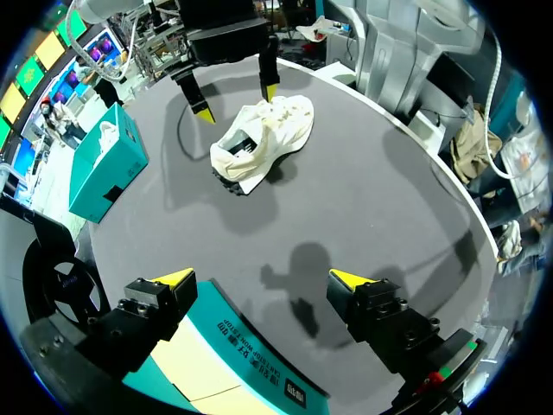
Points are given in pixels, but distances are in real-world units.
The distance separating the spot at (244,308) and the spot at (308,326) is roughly 4.9 inches.
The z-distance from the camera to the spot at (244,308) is 11.9 inches.
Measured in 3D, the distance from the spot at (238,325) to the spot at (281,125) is 14.7 inches.
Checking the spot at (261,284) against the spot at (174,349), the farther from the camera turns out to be the spot at (261,284).
